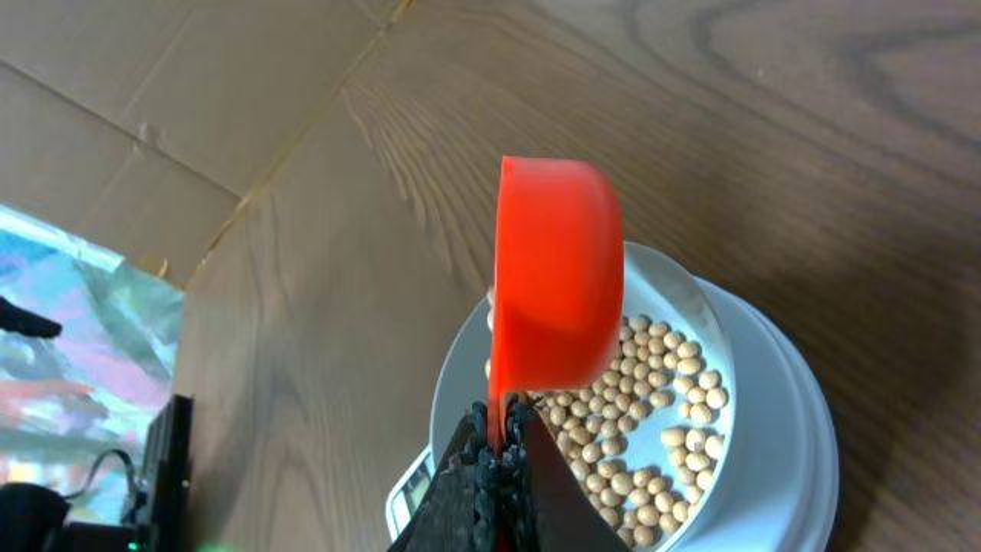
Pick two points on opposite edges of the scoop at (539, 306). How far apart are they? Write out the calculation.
Actual size ≈ 2.5 cm
Edges: (494, 304), (620, 311)
Size in pixels = √((620 - 494)² + (311 - 304)²) = 126 px
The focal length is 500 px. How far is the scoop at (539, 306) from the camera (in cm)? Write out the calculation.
Distance from the camera = focal length × actual size / size in pixels = 500 × 2.5 / 126 = 9.9 cm
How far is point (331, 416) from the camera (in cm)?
40.6
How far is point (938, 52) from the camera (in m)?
0.23
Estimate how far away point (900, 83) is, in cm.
22.9
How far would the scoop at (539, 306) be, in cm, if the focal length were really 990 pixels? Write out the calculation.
Distance from the camera = focal length × actual size / size in pixels = 990 × 2.5 / 126 = 19.6 cm
